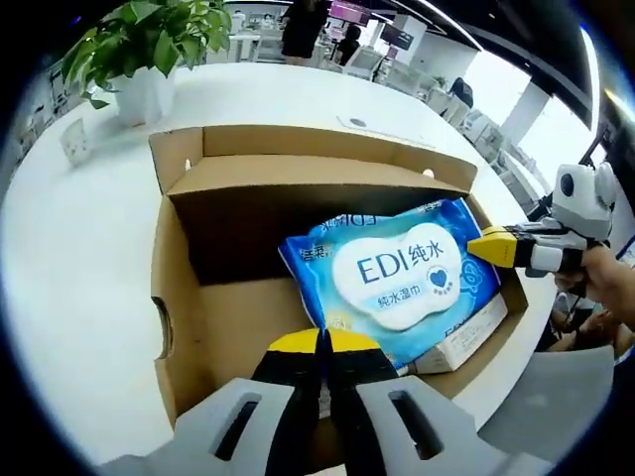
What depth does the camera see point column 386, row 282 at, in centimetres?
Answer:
Looks like 13.9 cm.
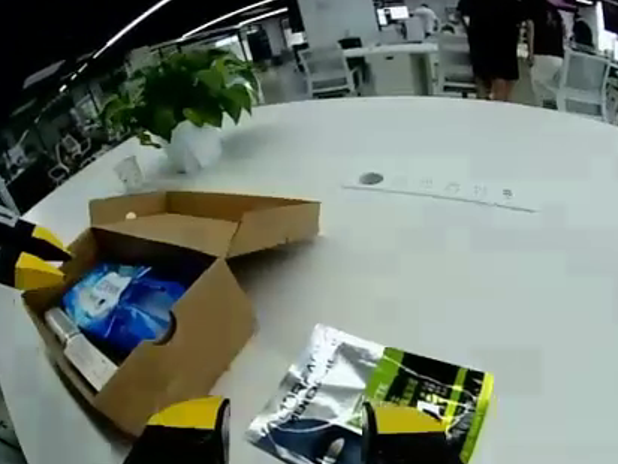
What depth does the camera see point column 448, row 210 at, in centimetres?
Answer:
Looks like 38.6 cm.
